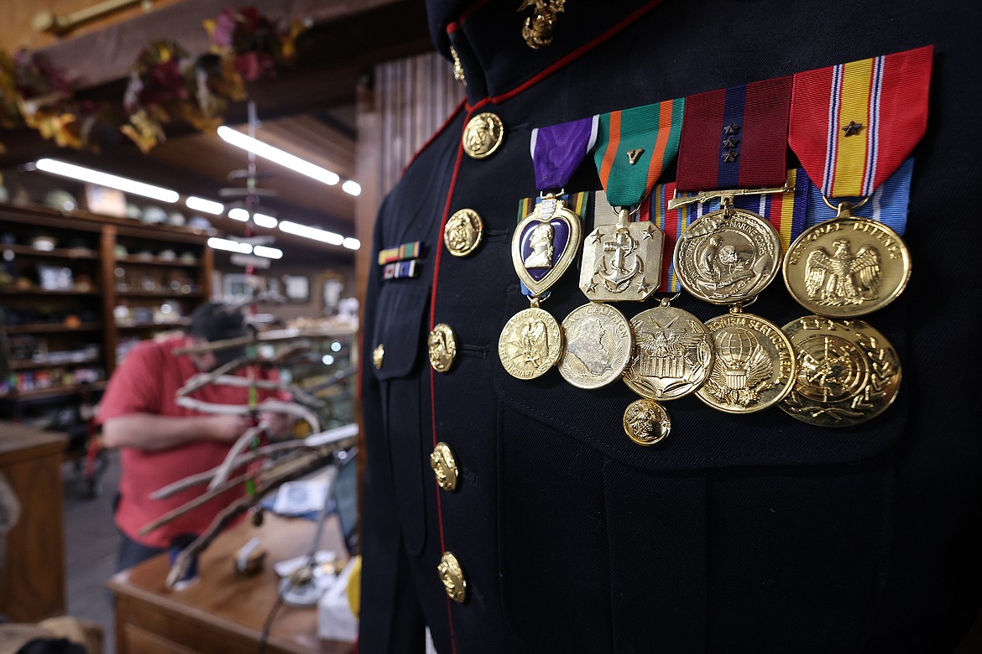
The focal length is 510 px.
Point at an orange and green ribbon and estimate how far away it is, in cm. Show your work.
Location: (636, 149)
Endpoints: (607, 198), (667, 100)
Size in pixels = √((667 − 607)² + (198 − 100)²) = 115 px
Real size ≈ 3.6 cm
Depth = focal length × real size / size in pixels = 510 × 3.6 / 115 = 16.0 cm
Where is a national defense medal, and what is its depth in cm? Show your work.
Location: (847, 266)
Endpoints: (784, 275), (910, 256)
Size in pixels = √((910 − 784)² + (275 − 256)²) = 127 px
Real size ≈ 3.2 cm
Depth = focal length × real size / size in pixels = 510 × 3.2 / 127 = 12.9 cm
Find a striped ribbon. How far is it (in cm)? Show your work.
Location: (860, 119)
Endpoints: (805, 169), (931, 48)
Size in pixels = √((931 − 805)² + (169 − 48)²) = 175 px
Real size ≈ 4.4 cm
Depth = focal length × real size / size in pixels = 510 × 4.4 / 175 = 12.8 cm
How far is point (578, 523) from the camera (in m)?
0.168
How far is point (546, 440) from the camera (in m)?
0.172
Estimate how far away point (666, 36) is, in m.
0.165
